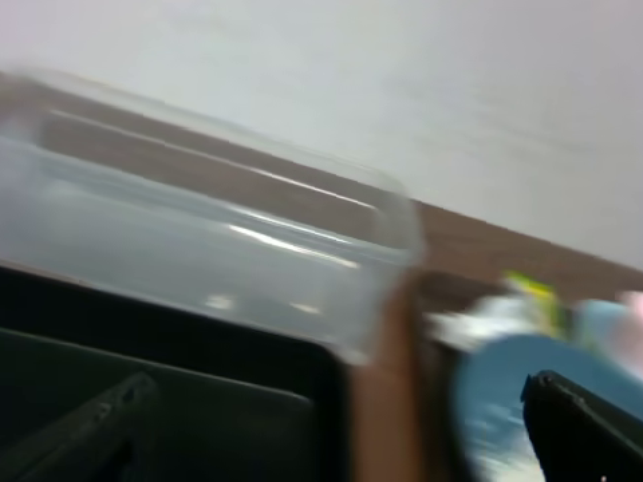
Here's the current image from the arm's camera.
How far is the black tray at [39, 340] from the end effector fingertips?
~0.247 metres
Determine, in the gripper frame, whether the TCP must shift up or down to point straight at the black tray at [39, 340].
down
